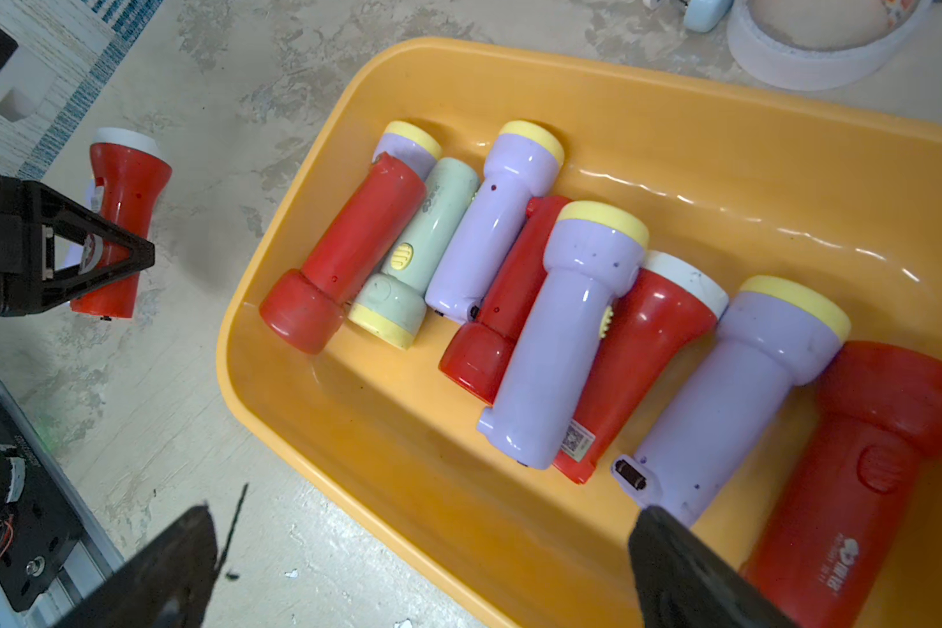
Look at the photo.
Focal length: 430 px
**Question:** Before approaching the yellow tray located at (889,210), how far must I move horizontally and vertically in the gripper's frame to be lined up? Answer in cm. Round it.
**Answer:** 22 centimeters to the right, 3 centimeters up

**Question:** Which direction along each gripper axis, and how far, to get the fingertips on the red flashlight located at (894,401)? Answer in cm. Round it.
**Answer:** 19 centimeters to the right, 3 centimeters down, 8 centimeters forward

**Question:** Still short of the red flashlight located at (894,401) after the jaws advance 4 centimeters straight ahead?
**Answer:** yes

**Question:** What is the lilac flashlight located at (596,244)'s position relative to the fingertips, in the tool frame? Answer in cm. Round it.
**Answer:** 8 centimeters to the right, 1 centimeter up and 14 centimeters forward

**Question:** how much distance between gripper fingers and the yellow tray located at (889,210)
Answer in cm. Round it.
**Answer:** about 26 centimeters

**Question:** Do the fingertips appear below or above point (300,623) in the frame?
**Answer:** above

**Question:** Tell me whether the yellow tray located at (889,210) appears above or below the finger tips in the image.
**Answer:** above

